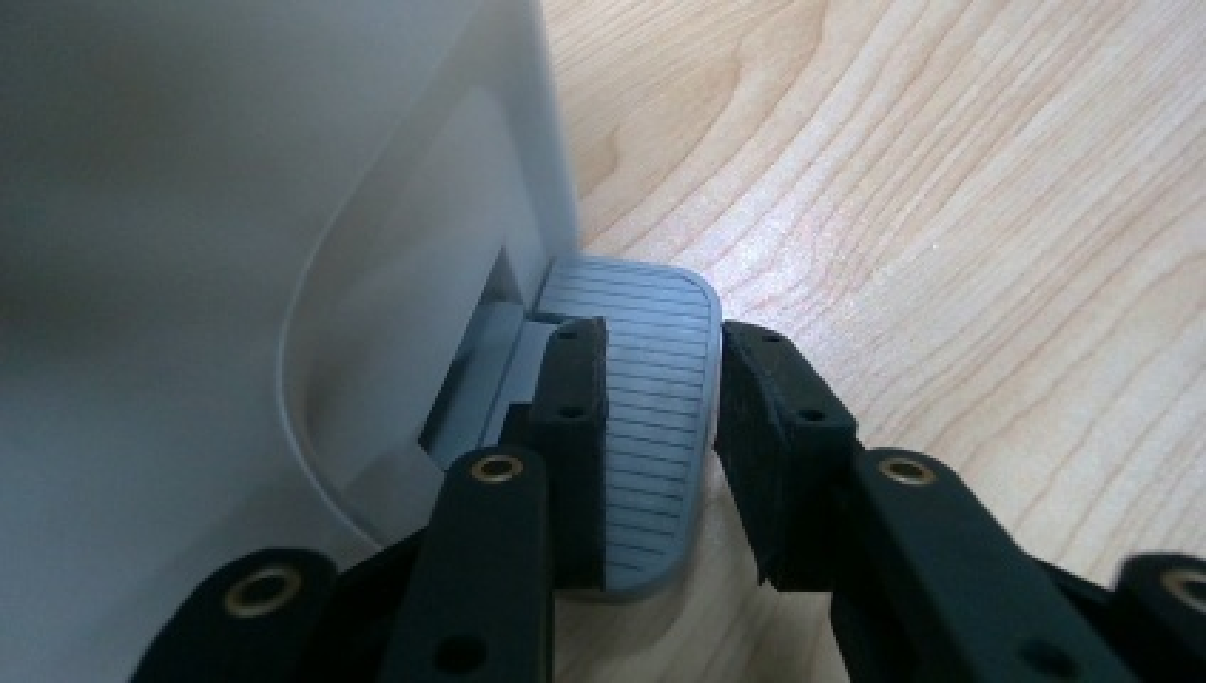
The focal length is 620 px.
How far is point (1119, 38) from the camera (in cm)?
17.0
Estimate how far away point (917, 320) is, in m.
0.129
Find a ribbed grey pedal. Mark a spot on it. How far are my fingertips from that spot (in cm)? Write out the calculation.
Where the fingertips would meet: at (655, 382), depth: about 11.4 cm
Ribbed grey pedal: at (655, 303), depth: about 11.6 cm
Ahead = object depth - fingertip depth = 11.6 - 11.4 = 0.2 cm
Right of the fingertips: about 0.0 cm
Down from the fingertips: about -1.5 cm
Straight-line distance = sqrt(ahead^2 + right^2 + down^2) = sqrt(0.2^2 + 0.0^2 + (-1.5)^2) = 1.5 cm
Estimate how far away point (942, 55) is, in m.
0.177
